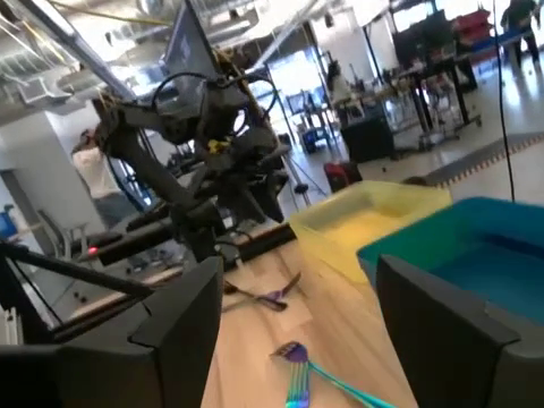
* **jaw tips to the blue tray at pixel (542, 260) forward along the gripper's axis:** 26.2cm.
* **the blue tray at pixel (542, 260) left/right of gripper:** Right.
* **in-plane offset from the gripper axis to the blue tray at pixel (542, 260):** 29.1cm to the right, 14.2cm down.
